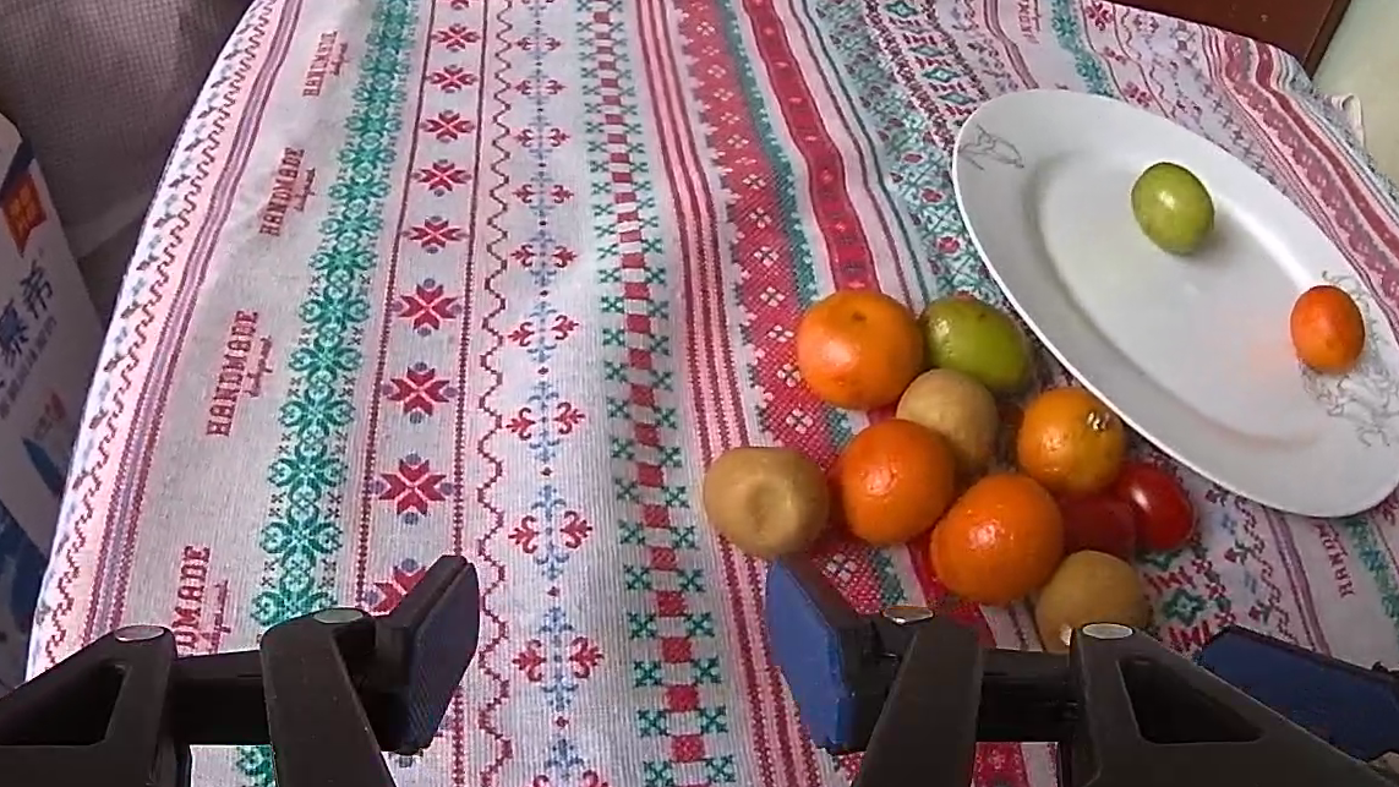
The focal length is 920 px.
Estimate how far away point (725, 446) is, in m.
0.227
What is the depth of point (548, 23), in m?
0.348
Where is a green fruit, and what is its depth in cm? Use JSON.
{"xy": [1171, 203], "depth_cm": 28.6}
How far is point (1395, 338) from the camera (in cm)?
28.9
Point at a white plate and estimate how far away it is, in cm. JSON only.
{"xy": [1185, 342], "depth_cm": 26.2}
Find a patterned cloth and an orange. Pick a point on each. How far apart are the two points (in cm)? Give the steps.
Patterned cloth: at (498, 220), depth: about 27.2 cm
Orange: at (858, 342), depth: about 22.6 cm
Offset across the image: about 10.4 cm
Depth offset = 27.2 - 22.6 = 4.6 cm
Straight-line distance = sqrt(offset across the image^2 + depth offset^2) = sqrt(10.4^2 + 4.6^2) = 11.4 cm
